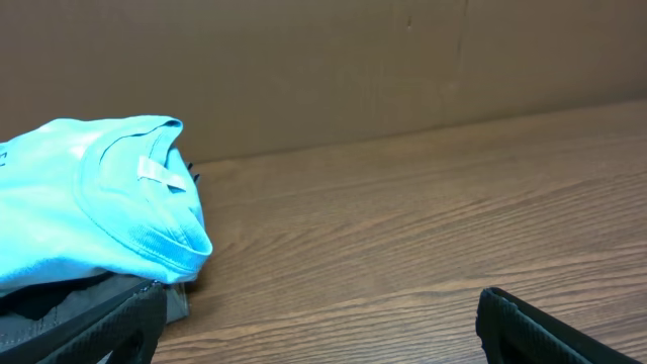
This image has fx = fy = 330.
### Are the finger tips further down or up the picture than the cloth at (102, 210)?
down

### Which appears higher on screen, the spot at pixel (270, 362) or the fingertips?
the fingertips

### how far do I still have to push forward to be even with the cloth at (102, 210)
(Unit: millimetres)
150 millimetres

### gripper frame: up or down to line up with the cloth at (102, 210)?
down

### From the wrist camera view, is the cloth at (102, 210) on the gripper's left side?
yes

